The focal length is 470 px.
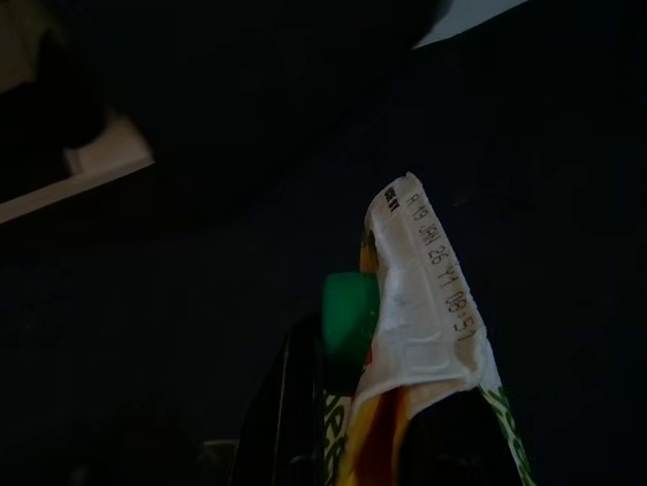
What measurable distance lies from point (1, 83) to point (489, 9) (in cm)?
84.0

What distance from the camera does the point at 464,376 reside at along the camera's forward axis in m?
0.072

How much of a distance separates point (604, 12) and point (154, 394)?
970 millimetres

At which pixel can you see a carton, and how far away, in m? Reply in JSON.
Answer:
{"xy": [425, 340], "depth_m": 0.079}

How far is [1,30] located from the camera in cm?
77.5

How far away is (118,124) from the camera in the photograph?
2.412ft

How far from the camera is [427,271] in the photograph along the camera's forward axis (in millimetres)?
94

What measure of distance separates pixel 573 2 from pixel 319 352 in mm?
965

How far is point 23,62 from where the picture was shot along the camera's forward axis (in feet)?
2.502

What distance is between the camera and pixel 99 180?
713 millimetres

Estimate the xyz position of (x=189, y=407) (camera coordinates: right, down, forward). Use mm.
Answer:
(-185, 225, 645)

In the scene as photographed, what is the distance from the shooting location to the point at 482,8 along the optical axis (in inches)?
32.06

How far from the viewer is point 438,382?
0.072 metres

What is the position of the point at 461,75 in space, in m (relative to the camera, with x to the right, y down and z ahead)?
(0.233, -0.284, 0.788)
